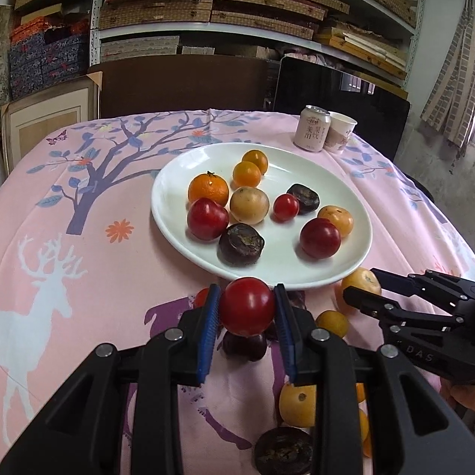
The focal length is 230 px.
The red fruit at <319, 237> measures 39 mm across.
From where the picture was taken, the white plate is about 219 mm away.
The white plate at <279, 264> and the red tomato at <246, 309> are 124 mm apart.
